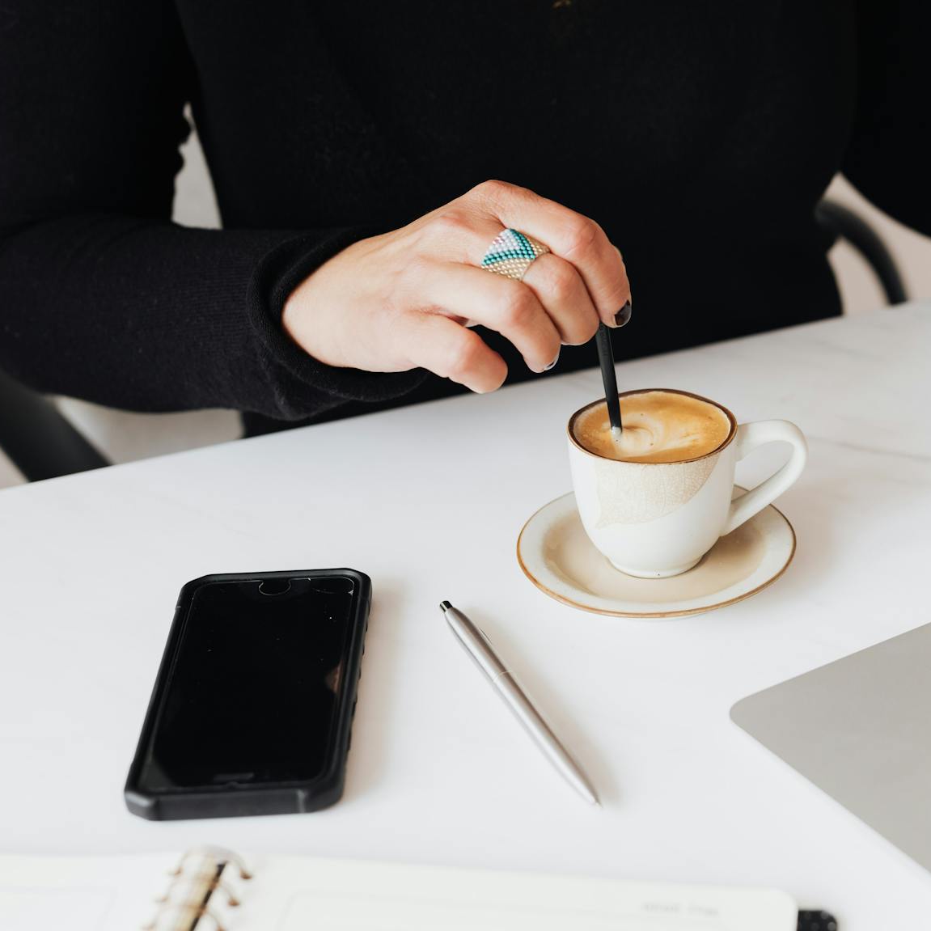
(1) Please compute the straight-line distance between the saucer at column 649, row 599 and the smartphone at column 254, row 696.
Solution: 167 mm.
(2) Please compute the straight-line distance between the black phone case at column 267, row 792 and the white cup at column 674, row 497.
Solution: 202 mm.
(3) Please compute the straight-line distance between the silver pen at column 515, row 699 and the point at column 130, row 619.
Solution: 176 mm.
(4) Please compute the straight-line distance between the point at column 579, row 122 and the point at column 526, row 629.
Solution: 392 mm.
